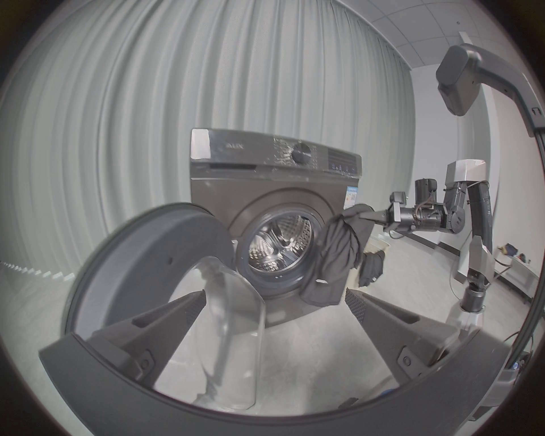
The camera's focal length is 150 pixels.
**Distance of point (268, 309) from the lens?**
59.1 cm

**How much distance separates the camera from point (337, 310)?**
76.3 cm

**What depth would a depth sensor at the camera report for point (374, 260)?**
75.6 cm

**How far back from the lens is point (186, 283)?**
16.8 cm

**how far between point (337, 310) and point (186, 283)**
91.9 cm

